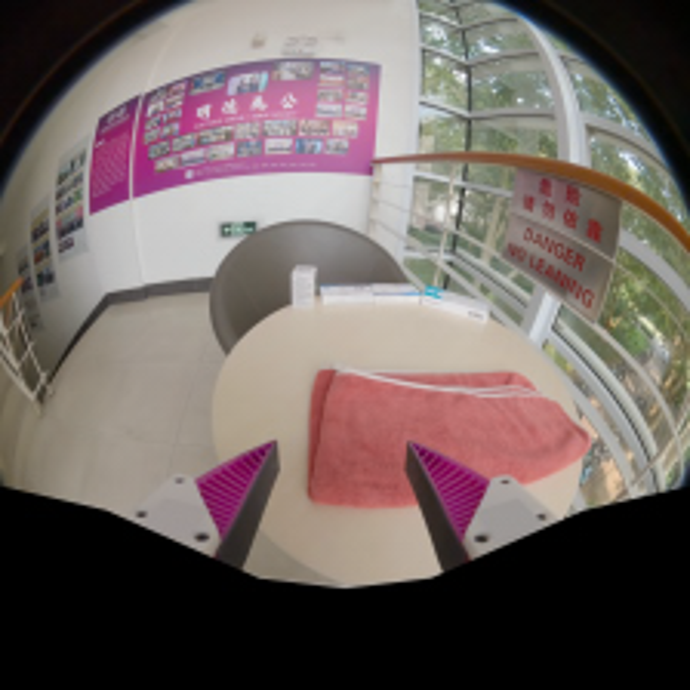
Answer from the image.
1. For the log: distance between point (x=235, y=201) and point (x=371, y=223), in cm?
117.3cm.
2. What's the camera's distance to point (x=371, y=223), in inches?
83.0in.
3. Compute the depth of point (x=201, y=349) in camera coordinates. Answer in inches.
62.2in.
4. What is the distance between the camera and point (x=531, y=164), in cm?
45.8cm.
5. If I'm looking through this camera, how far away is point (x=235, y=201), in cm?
190.8cm.
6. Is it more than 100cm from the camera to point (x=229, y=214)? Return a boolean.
True
